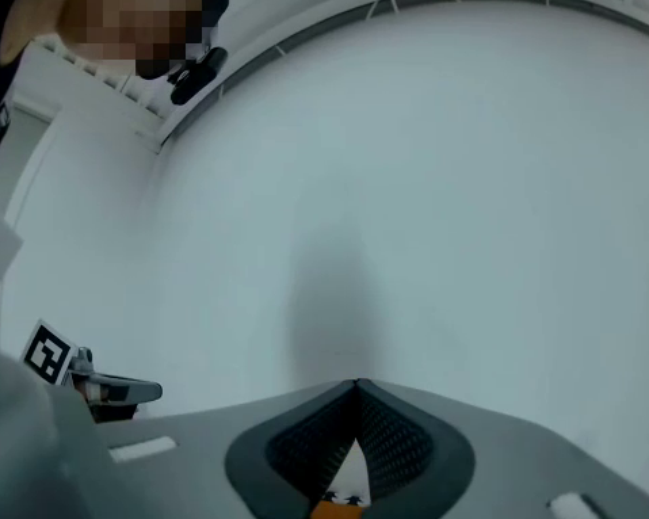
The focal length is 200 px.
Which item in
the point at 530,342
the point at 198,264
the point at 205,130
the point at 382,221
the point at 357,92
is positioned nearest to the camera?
the point at 530,342

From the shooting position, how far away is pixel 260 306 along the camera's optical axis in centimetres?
56.8

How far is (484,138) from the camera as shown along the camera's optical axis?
37.0cm

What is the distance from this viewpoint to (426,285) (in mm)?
365

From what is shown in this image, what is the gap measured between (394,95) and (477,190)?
0.426 meters

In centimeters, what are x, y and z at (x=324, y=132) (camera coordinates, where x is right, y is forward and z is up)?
(-1.1, 63.0, 41.8)

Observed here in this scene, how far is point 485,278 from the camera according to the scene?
0.309 m

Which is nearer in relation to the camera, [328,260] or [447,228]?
[447,228]

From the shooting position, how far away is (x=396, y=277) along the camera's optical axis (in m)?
0.400

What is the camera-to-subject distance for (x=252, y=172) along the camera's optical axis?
764 millimetres

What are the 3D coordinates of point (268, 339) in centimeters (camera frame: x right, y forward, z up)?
(-15.4, 52.7, -21.1)

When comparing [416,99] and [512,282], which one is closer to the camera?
[512,282]

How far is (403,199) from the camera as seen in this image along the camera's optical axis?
1.431 ft

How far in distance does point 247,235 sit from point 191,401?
702mm

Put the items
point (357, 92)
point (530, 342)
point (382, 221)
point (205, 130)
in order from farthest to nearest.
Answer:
1. point (205, 130)
2. point (357, 92)
3. point (382, 221)
4. point (530, 342)

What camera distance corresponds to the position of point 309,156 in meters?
0.628

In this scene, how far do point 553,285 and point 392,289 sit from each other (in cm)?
32.6

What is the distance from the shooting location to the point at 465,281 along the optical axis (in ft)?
1.077

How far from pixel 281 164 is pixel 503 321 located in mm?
765

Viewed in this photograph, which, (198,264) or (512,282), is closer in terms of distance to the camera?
(512,282)

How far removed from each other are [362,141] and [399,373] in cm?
59.6

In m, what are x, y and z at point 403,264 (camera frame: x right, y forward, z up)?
(0.160, 0.399, -0.009)

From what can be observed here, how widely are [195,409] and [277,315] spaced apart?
23.63 inches
